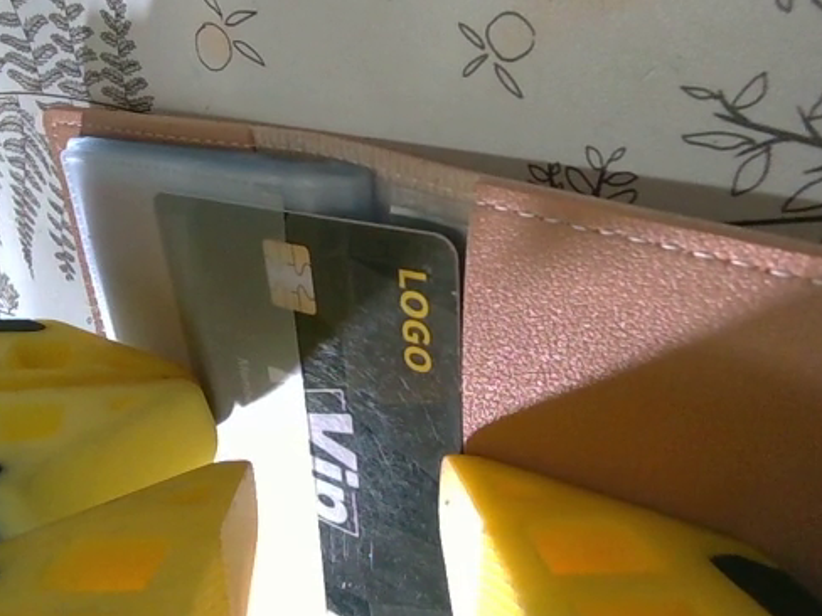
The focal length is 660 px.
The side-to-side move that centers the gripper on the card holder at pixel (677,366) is 34 mm right.
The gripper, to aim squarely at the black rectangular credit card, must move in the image up.
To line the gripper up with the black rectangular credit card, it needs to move 2 mm right.
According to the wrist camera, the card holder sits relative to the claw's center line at 30 mm up.
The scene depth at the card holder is 70 mm.
